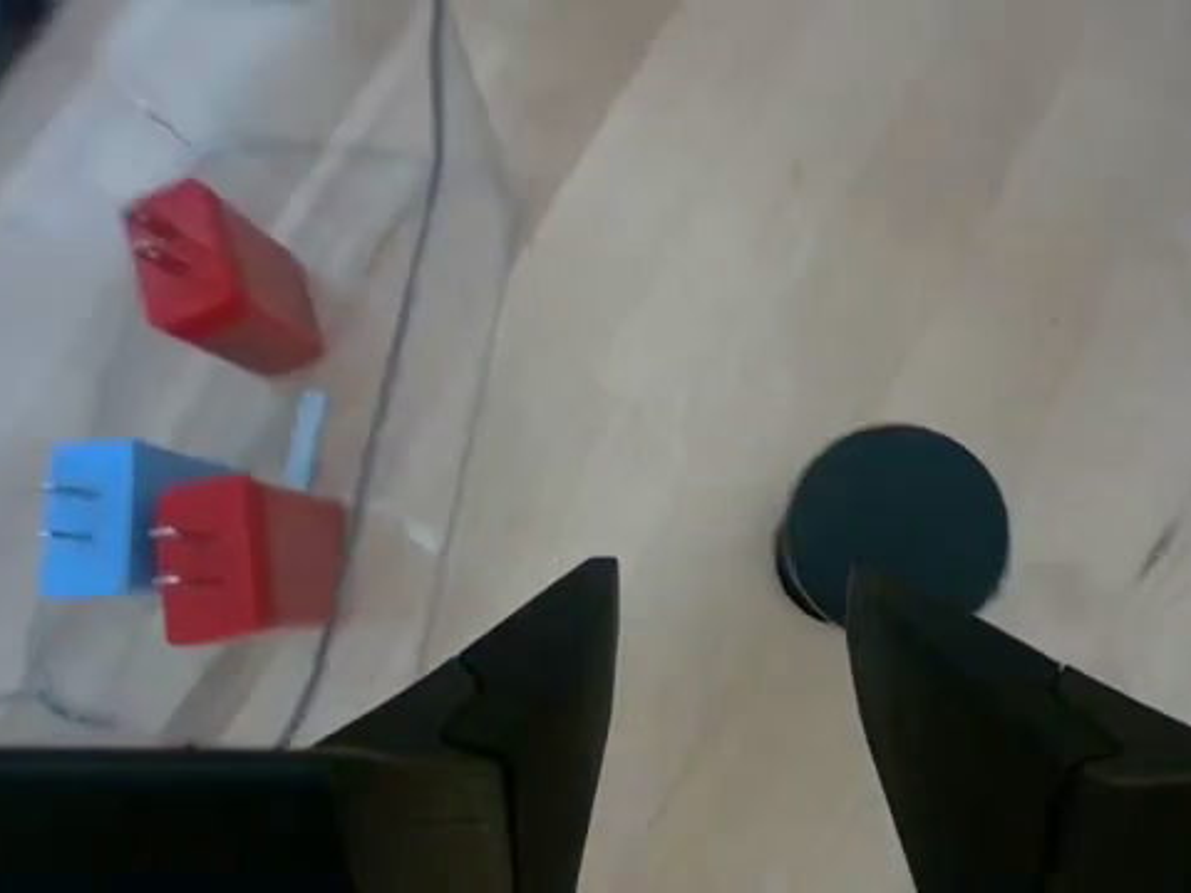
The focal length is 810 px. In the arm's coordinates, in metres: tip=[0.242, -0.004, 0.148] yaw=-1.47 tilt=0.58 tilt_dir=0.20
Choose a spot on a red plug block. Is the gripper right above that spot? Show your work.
Red plug block: pixel (227, 296)
Where the gripper would land: (720, 620)
Offset right in the picture ≈ -0.146 m
Offset up in the picture ≈ 0.094 m
Picture right, in the arm's axes = (cos(yaw), sin(yaw)) = (cos(-1.47), sin(-1.47)) = (0.101, -0.995)
Picture up, in the arm's axes = (-sin(yaw), cos(yaw)) = (0.995, 0.101)
Move = offset right × picture right + offset up × picture up = -0.146 × (0.101, -0.995) + 0.094 × (0.995, 0.101) = (0.079, 0.155) m
New position = tip + move = (0.242, -0.004) + (0.079, 0.155) = (0.321, 0.151) m
Length of the move = √(0.079² + 0.155²) = 0.174 m
Lined up (within 0.02 m)? 0.174 ≥ 0.02, so no
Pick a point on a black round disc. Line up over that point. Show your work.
Black round disc: pixel (899, 507)
Where the gripper would land: (720, 620)
Offset right in the picture ≈ 0.037 m
Offset up in the picture ≈ 0.021 m
Picture right, in the arm's axes = (cos(yaw), sin(yaw)) = (cos(-1.47), sin(-1.47)) = (0.101, -0.995)
Picture up, in the arm's axes = (-sin(yaw), cos(yaw)) = (0.995, 0.101)
Move = offset right × picture right + offset up × picture up = 0.037 × (0.101, -0.995) + 0.021 × (0.995, 0.101) = (0.025, -0.035) m
New position = tip + move = (0.242, -0.004) + (0.025, -0.035) = (0.267, -0.039) m
Length of the move = √(0.025² + (-0.035)²) = 0.043 m
Already lined up (within 0.02 m)? 0.043 ≥ 0.02, so no
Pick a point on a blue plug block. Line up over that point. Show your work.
Blue plug block: pixel (110, 475)
Where the gripper would land: (720, 620)
Offset right in the picture ≈ -0.176 m
Offset up in the picture ≈ 0.040 m
Picture right, in the arm's axes = (cos(yaw), sin(yaw)) = (cos(-1.47), sin(-1.47)) = (0.101, -0.995)
Picture up, in the arm's axes = (-sin(yaw), cos(yaw)) = (0.995, 0.101)
Move = offset right × picture right + offset up × picture up = -0.176 × (0.101, -0.995) + 0.040 × (0.995, 0.101) = (0.022, 0.179) m
New position = tip + move = (0.242, -0.004) + (0.022, 0.179) = (0.264, 0.175) m
Length of the move = √(0.022² + 0.179²) = 0.180 m
Already lined up (within 0.02 m)? 0.180 ≥ 0.02, so no
